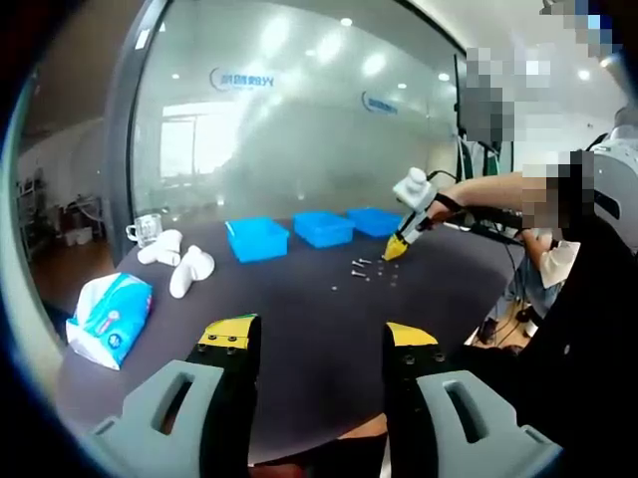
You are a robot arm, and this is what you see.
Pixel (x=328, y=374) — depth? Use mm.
Roughly 182 mm from the viewpoint.
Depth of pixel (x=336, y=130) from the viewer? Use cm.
That's 79.7 cm.
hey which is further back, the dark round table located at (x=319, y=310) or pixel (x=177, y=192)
It's pixel (x=177, y=192).
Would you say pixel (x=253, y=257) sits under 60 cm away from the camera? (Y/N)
Y.
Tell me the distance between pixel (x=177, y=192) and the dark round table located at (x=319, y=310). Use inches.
roughly 24.6 in
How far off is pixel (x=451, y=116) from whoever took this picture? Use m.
Roughly 1.153 m from the viewpoint.
